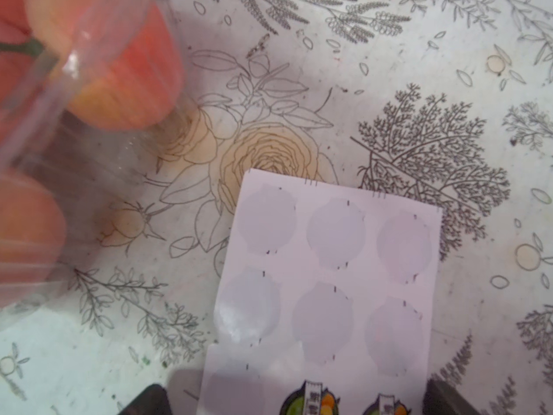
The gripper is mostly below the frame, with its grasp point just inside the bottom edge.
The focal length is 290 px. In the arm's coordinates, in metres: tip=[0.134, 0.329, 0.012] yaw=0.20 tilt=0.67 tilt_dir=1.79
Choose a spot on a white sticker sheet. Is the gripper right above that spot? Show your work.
White sticker sheet: at (335, 273)
Spot straight below the gripper: (297, 399)
Error right in the image ≈ 0.013 m
Error up in the image ≈ 0.039 m
Image right, in the arm's axes = (cos(yaw), sin(yaw)) = (cos(0.20), sin(0.20)) = (0.980, 0.199)
Image up, in the arm's axes = (-sin(yaw), cos(yaw)) = (-0.199, 0.980)
Move = error right * image right + error up * image up = 0.013 * (0.980, 0.199) + 0.039 * (-0.199, 0.980) = (0.005, 0.041) m
Goal = tip + move = (0.134, 0.329) + (0.005, 0.041) = (0.139, 0.370) m
Distance to move = sqrt(0.005^2 + 0.041^2) = 0.041 m
Lined up (within 0.02 m)? 0.041 >= 0.02, so no
